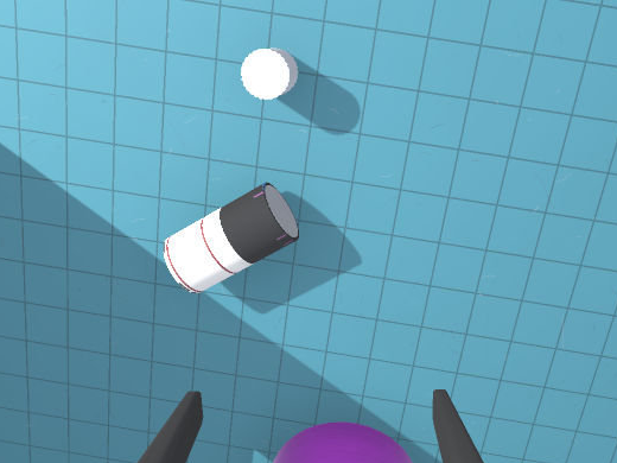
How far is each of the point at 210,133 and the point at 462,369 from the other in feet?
0.625

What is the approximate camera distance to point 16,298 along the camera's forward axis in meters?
0.343

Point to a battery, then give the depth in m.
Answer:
(230,239), 0.279 m

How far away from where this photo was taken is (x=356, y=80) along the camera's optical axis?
28.0 centimetres

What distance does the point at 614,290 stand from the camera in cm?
29.6

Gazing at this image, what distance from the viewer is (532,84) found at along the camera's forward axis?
27.0 cm

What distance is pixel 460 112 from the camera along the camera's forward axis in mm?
278

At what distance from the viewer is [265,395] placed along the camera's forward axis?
34.3cm

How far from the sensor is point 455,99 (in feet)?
0.907

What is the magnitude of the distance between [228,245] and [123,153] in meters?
0.080

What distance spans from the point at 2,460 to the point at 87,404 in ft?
0.251

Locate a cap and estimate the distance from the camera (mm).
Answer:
[268,73], 258 mm

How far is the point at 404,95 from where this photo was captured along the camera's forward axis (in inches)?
10.99

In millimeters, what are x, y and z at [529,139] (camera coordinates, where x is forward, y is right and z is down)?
(278, 110, -46)

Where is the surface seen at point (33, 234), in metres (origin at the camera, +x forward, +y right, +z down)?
(0.329, -0.152, 0.002)
